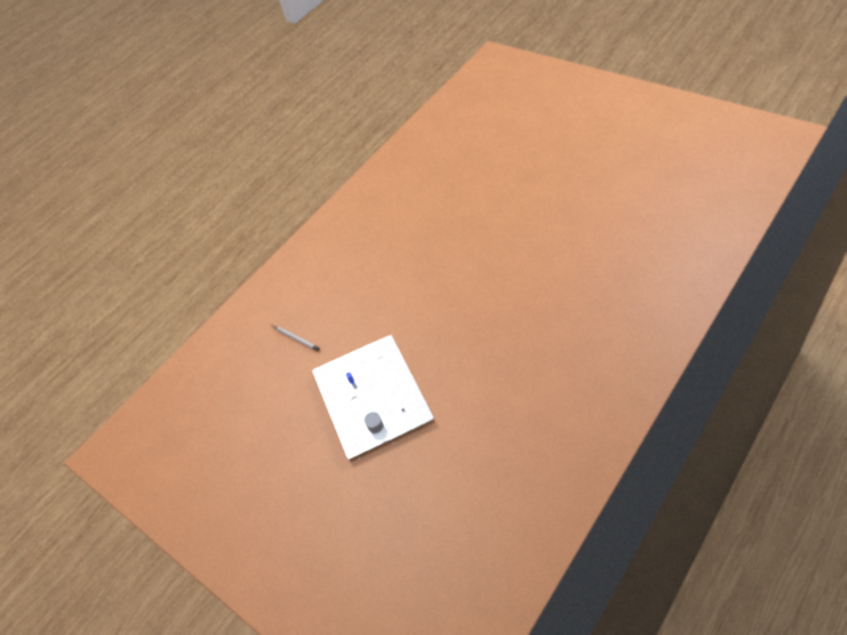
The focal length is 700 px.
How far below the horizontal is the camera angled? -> ~52°
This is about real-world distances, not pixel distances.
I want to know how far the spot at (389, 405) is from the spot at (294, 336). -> ~220 mm
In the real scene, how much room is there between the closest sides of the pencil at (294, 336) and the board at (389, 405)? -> ~38 mm
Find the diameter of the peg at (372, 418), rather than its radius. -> ~26 mm
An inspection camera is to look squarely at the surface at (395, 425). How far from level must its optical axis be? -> ~90°
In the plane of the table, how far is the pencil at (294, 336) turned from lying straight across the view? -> ~34°
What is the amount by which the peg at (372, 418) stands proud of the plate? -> ~20 mm
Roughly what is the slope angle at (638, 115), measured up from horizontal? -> ~0°
